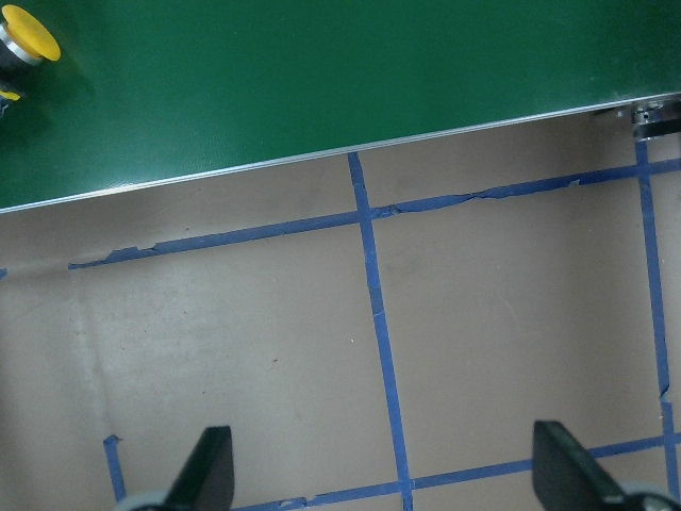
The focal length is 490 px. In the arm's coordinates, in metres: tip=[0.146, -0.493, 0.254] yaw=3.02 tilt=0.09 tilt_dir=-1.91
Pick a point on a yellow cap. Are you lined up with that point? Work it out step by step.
Yellow cap: pixel (27, 31)
Where the gripper would land: (352, 315)
Offset right in the image ~ -0.205 m
Offset up in the image ~ 0.200 m
Image right, in the arm's axes = (cos(yaw), sin(yaw)) = (cos(3.02), sin(3.02)) = (-0.993, 0.121)
Image up, in the arm's axes = (-sin(yaw), cos(yaw)) = (-0.121, -0.993)
Move = offset right * image right + offset up * image up = -0.205 * (-0.993, 0.121) + 0.200 * (-0.121, -0.993) = (0.179, -0.223) m
New position = tip + move = (0.146, -0.493) + (0.179, -0.223) = (0.325, -0.716) m
Distance to move = sqrt(0.179**2 + (-0.223)**2) = 0.286 m
Lined up (within 0.02 m)? 0.286 >= 0.02, so no
